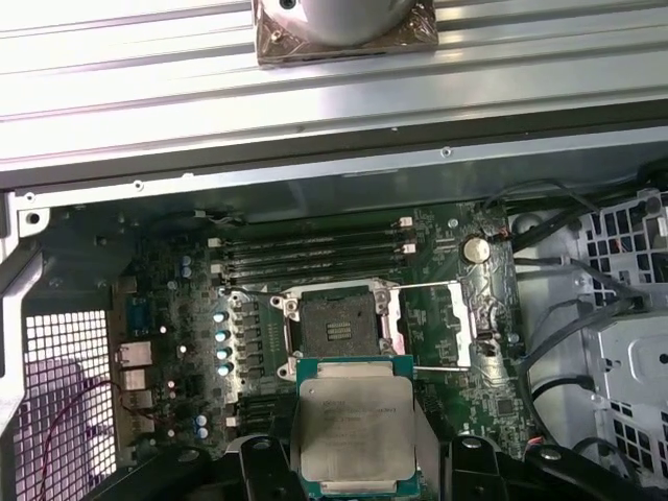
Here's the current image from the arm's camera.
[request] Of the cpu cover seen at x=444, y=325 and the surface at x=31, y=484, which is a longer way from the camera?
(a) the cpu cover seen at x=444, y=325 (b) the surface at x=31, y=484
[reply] (a)
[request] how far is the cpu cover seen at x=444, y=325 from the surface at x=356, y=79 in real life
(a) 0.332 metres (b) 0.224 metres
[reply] (b)
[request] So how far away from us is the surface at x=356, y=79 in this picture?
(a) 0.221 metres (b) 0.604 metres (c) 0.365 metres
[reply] (c)
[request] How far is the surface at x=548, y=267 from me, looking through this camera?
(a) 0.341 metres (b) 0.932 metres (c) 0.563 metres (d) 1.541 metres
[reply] (a)
